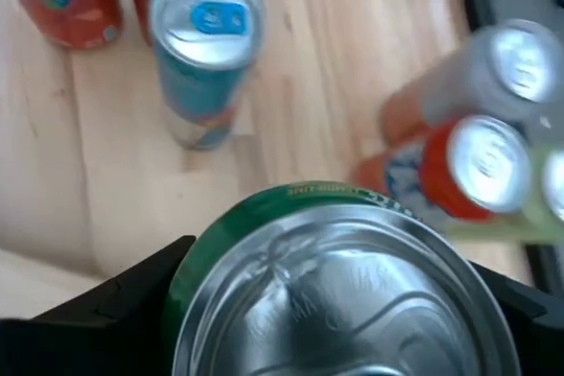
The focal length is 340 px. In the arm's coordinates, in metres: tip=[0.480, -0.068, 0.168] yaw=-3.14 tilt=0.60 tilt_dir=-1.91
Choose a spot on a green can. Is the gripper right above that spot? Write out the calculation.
Green can: at (341, 292)
Spot straight below the gripper: (303, 248)
Offset right in the picture ≈ -0.011 m (measured in the arm's xy plane; from this camera angle, the point appears right of the landing spot)
Offset up in the picture ≈ -0.009 m
Picture right, in the arm's axes = (cos(yaw), sin(yaw)) = (cos(-3.14), sin(-3.14)) = (-1.000, -0.002)
Picture up, in the arm's axes = (-sin(yaw), cos(yaw)) = (0.002, -1.000)
Move = offset right · picture right + offset up · picture up = -0.011 · (-1.000, -0.002) + (-0.009) · (0.002, -1.000) = (0.011, 0.009) m
New position = tip + move = (0.480, -0.068) + (0.011, 0.009) = (0.491, -0.059) m
Length of the move = √(0.011² + 0.009²) = 0.014 m
Lined up (within 0.02 m)? 0.014 < 0.02, so yes
